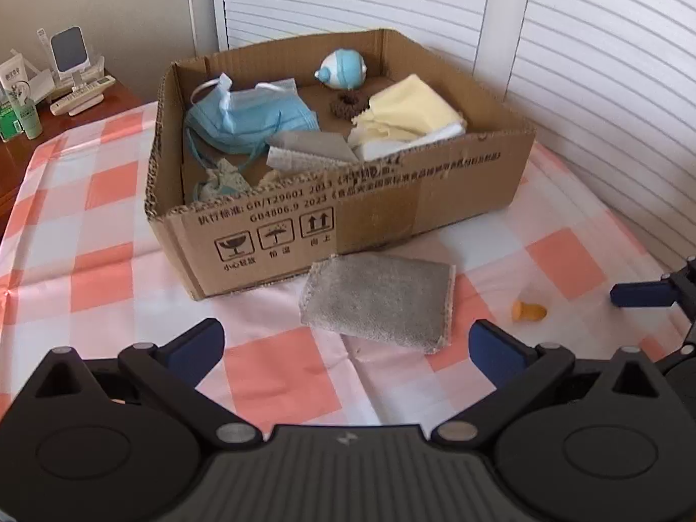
How long does the grey fabric pouch measure from end to end? Measure in cm. Leave out the unit. 9.3
How far does the dark scrunchie lie from the point of view of this shot? Measure in cm. Leave out the unit. 36.8
Looking at this photo, what's the depth of the cardboard box? Measure in cm. Leave out the unit. 24.3
Who's closer to the camera, the yellow cloth @ (410, 112) or the grey cloth @ (311, 151)? grey cloth
Depth reading at the blue-white toy? Measure in cm. Leave out the unit. 36.8
